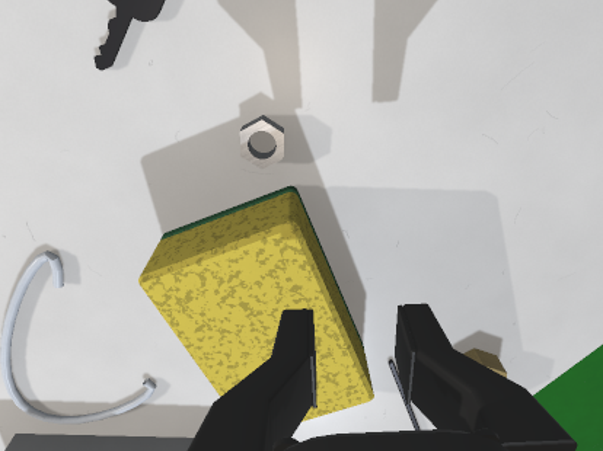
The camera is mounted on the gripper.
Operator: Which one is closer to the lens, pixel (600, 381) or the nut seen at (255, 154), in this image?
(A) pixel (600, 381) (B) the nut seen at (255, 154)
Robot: B
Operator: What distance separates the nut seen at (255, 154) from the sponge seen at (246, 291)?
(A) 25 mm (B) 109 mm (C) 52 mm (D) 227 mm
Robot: C
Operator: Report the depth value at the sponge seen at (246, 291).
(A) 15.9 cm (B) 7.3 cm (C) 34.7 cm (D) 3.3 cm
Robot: A
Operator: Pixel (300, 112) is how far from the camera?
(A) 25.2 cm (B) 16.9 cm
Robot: B
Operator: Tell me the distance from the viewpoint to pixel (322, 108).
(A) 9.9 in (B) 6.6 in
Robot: B
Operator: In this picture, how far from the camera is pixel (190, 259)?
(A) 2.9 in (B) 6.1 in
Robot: B
